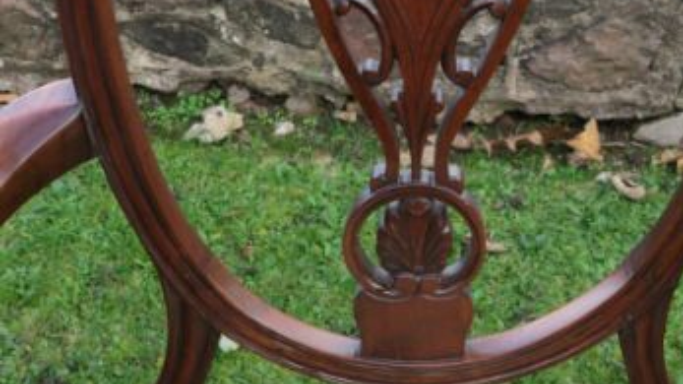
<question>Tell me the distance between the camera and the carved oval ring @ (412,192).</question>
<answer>1.27 metres</answer>
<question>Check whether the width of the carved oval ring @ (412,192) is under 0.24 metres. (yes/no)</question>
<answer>yes</answer>
